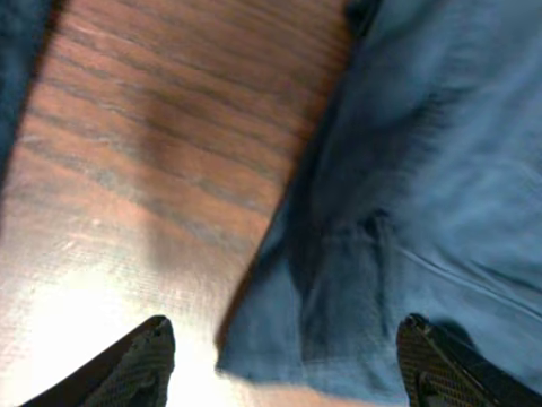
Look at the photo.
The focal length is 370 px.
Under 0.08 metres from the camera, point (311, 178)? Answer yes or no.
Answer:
no
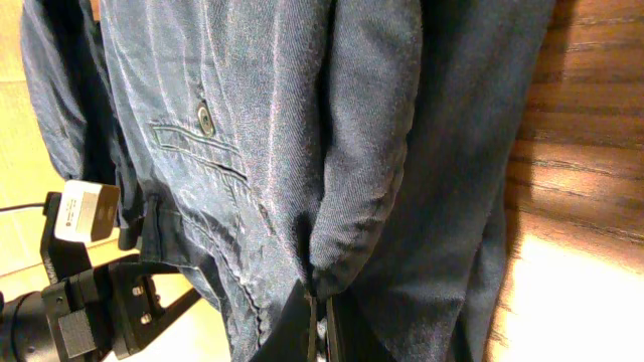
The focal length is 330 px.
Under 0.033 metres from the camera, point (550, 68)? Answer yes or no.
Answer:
no
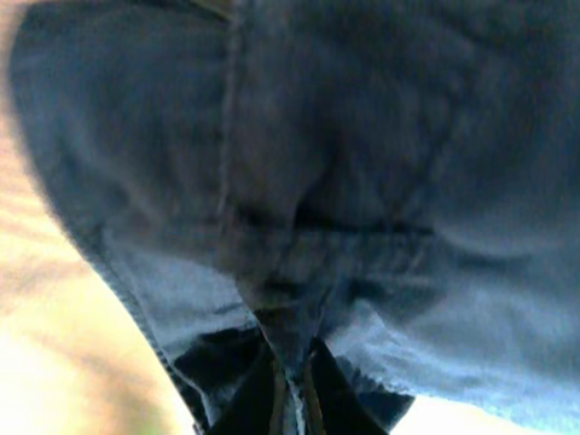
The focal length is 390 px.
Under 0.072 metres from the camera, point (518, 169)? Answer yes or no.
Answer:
no
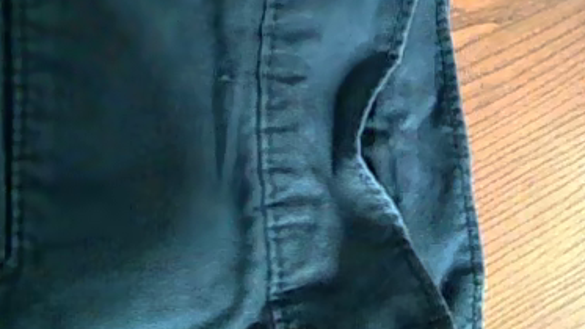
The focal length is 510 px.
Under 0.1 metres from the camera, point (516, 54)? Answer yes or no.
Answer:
no
